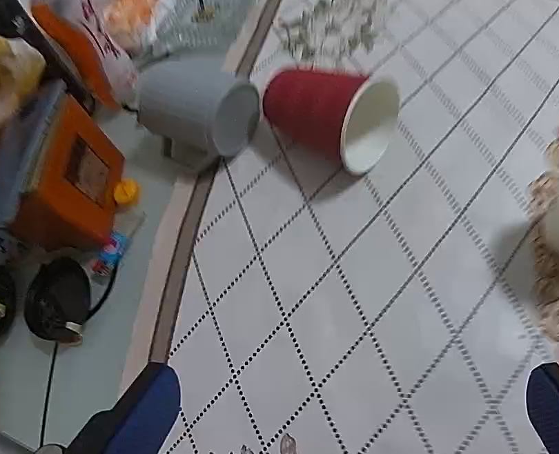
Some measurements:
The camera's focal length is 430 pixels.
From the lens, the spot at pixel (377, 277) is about 0.34 meters away.
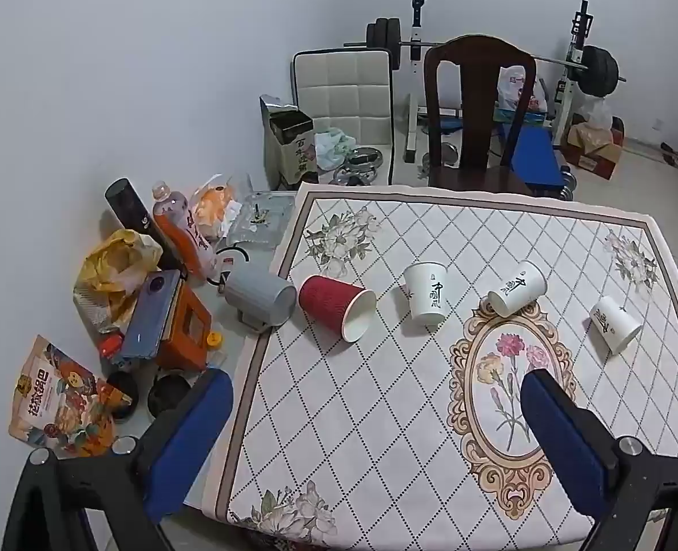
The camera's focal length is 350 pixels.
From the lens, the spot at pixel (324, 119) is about 1.40 meters away.
